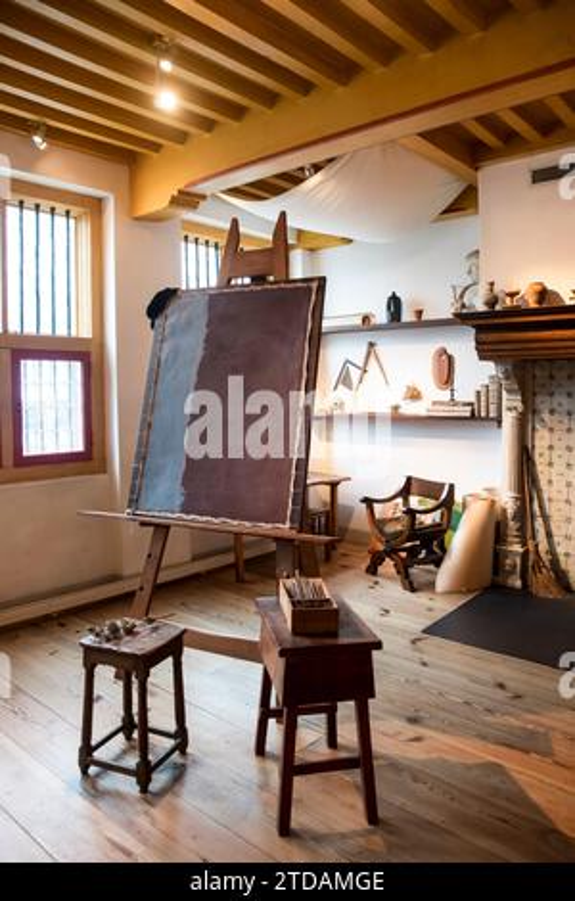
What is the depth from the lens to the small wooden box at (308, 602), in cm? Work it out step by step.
Edges: (308, 577), (308, 637)
True span parallel to the image plane ~ 19.1 cm
Span in the image = 637 - 577 = 60 px
Focal length ~ 640 px
Depth = focal length * true span / span in the image = 640 * 19.1 / 60 = 203.7 cm
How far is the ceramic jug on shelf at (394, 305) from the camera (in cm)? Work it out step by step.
Edges: (394, 291), (394, 323)
True span parallel to the image plane ~ 27.1 cm
Span in the image = 323 - 291 = 32 px
Depth = focal length * true span / span in the image = 640 * 27.1 / 32 = 542.0 cm
